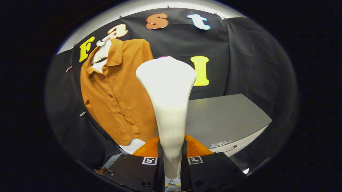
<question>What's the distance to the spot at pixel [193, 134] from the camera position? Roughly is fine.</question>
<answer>It's roughly 11 in from the lens.</answer>
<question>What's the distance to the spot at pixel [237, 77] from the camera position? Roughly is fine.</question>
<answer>It's roughly 27 in from the lens.</answer>
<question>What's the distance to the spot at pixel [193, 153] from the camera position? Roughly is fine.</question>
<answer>It's roughly 3 in from the lens.</answer>
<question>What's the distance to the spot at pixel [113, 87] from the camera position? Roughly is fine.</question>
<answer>It's roughly 12 in from the lens.</answer>
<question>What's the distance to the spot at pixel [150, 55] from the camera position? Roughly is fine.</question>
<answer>It's roughly 11 in from the lens.</answer>
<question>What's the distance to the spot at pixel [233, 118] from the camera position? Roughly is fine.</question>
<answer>It's roughly 12 in from the lens.</answer>
